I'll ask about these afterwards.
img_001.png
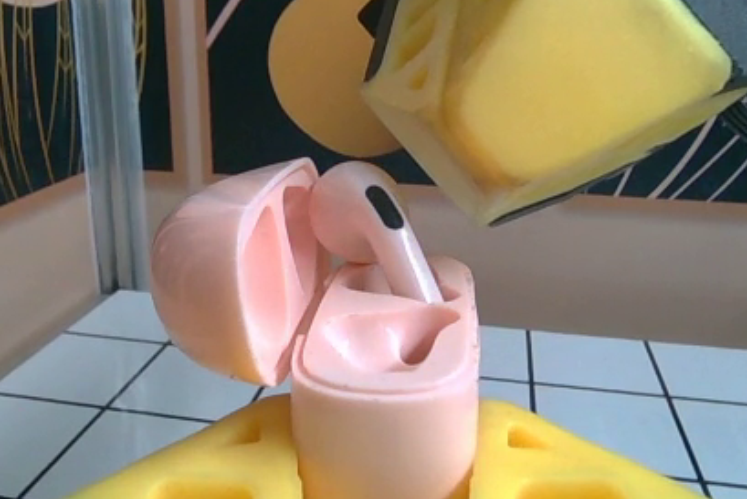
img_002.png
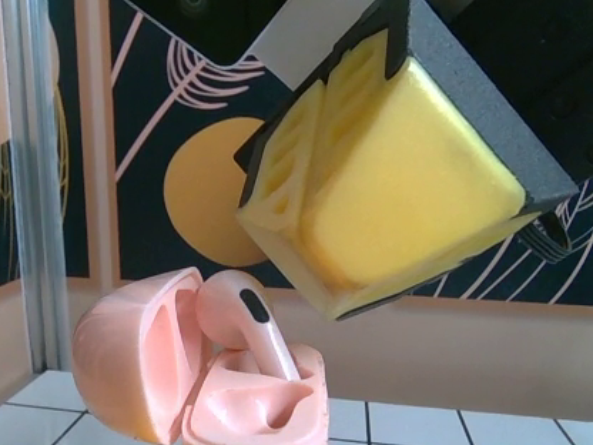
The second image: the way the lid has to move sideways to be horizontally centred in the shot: right.
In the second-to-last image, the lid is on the left.
